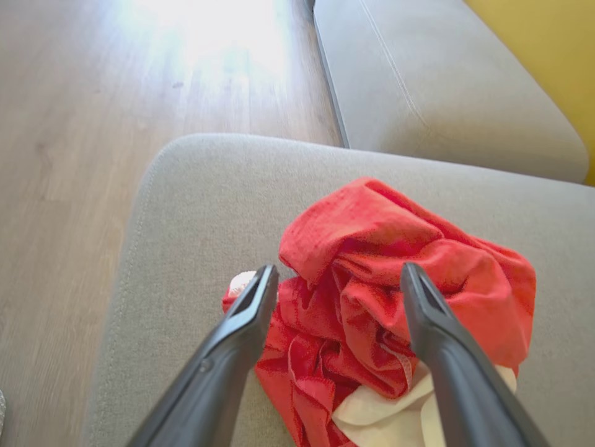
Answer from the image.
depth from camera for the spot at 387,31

82.9 centimetres

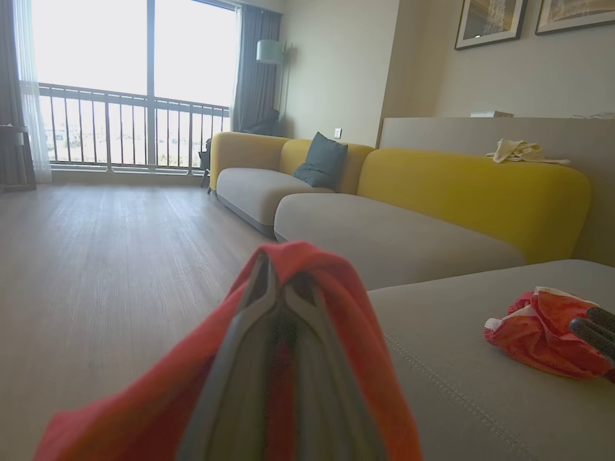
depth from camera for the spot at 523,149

125.7 centimetres

